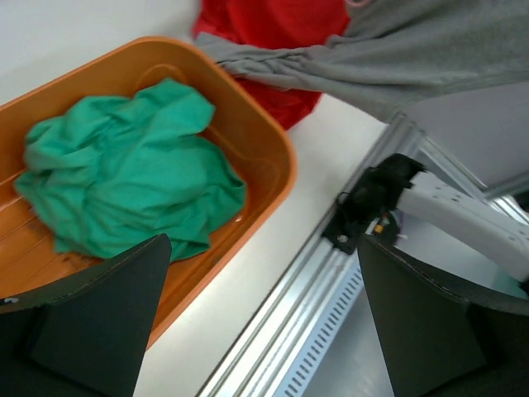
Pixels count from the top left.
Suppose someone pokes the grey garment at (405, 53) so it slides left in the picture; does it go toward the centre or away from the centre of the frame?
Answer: toward the centre
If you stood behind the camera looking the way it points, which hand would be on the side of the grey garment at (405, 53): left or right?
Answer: right
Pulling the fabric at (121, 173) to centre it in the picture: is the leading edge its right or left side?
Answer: right
